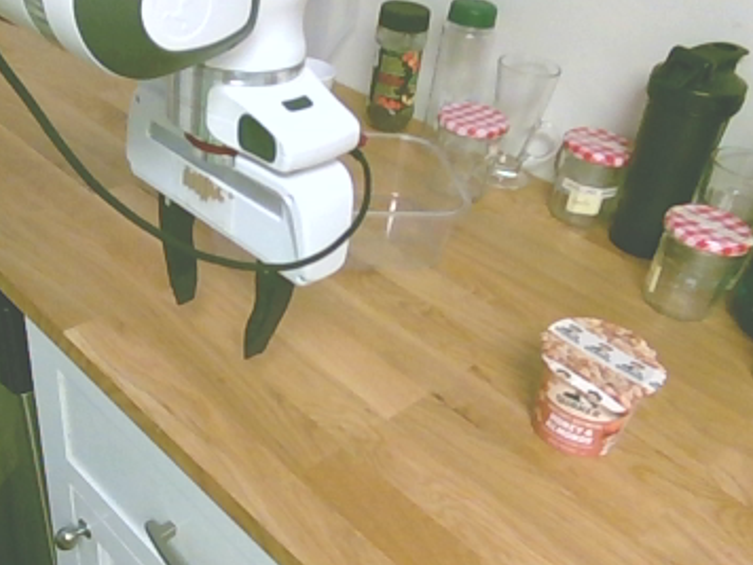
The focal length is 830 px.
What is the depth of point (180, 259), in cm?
64.0
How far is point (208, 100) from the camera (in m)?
0.498
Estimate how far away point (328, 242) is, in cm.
52.2
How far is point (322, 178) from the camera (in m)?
0.504
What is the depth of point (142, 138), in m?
0.602
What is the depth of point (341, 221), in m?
0.523
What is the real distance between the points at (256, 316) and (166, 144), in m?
0.137
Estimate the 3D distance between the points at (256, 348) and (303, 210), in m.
0.148
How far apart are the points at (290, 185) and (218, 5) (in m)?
0.114
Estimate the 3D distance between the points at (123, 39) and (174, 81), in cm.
11.0
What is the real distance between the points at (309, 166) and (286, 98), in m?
0.046
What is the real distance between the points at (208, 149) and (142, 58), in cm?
12.4
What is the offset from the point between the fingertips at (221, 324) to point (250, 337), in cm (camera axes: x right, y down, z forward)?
2.6, 1.0, -4.2
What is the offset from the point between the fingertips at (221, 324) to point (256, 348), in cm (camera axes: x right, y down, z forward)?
3.0, 1.7, -3.7
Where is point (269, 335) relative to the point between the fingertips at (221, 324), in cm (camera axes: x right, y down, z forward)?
4.0, 0.8, -3.6
